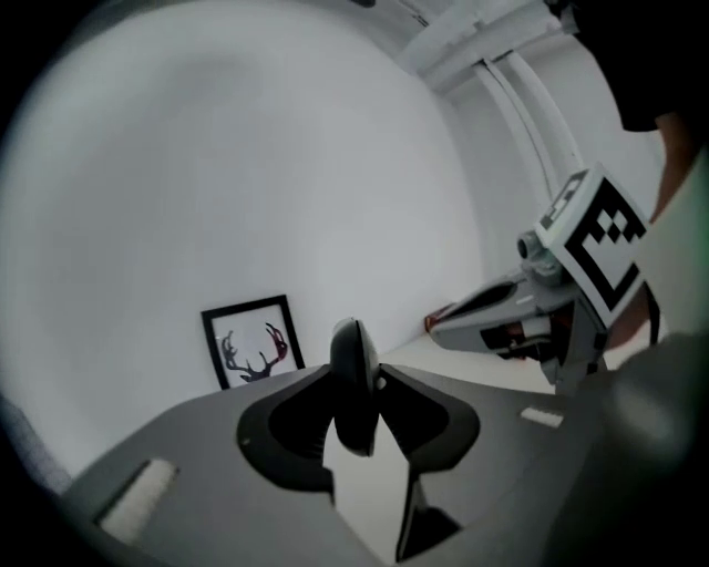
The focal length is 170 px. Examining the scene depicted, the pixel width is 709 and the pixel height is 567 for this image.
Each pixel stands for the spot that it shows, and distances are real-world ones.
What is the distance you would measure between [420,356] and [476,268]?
20.72 inches

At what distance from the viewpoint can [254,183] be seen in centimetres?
26.9

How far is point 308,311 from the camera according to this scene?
321 mm

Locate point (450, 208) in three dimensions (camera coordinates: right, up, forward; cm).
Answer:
(36.6, 28.3, 55.6)

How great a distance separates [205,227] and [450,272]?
678mm

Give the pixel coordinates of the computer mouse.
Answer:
[352,381]

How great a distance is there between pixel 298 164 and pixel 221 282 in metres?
0.286

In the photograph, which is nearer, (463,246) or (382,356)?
(382,356)

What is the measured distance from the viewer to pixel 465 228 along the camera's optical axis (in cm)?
60.6

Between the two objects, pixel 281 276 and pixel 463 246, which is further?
pixel 463 246

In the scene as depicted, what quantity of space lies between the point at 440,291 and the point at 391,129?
1.854 feet

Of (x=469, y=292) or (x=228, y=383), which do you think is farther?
(x=469, y=292)

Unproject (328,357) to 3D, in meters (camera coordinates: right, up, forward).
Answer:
(-0.055, -0.158, 0.336)

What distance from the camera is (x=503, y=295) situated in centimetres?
13.2

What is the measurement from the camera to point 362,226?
379mm

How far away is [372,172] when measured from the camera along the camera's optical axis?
0.394 m

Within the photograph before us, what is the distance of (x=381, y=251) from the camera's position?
0.403 meters

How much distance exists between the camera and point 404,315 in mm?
434
